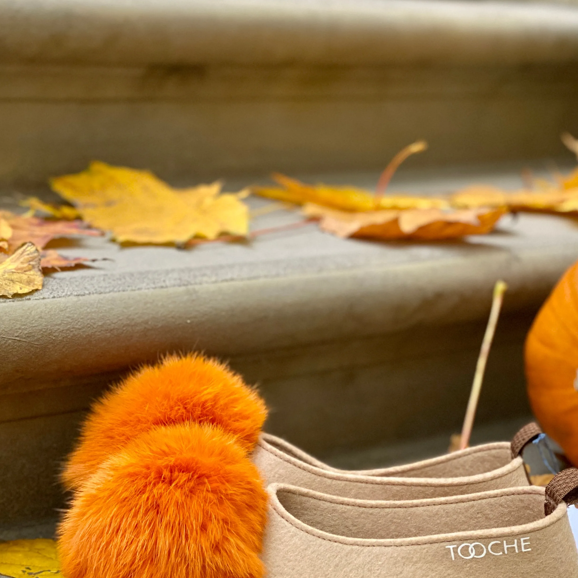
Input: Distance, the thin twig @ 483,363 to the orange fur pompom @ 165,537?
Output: approximately 25.5 centimeters
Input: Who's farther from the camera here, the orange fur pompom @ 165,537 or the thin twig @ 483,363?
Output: the thin twig
